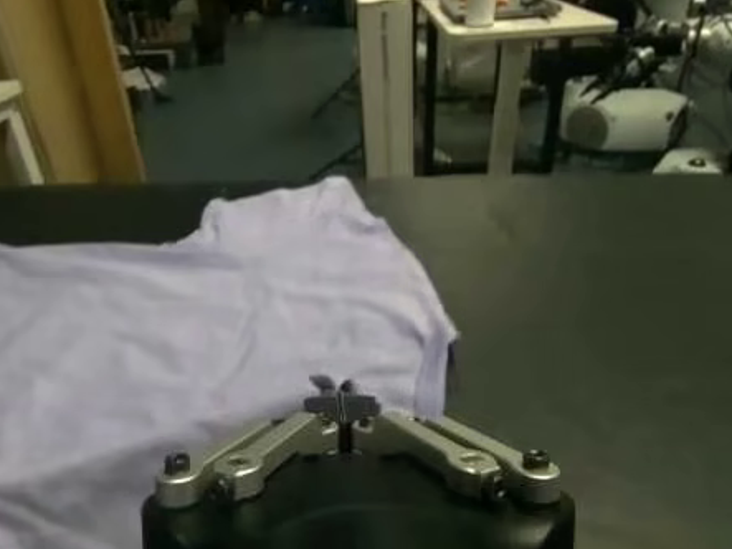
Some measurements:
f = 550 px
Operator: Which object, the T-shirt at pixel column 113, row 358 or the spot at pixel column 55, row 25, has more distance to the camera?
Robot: the spot at pixel column 55, row 25
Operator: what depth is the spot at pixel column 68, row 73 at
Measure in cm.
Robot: 212.4 centimetres
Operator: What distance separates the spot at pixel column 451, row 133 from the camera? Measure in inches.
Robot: 118.3 inches
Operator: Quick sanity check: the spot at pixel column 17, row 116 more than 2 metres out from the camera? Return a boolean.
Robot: false
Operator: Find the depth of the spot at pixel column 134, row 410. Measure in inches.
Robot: 12.6 inches
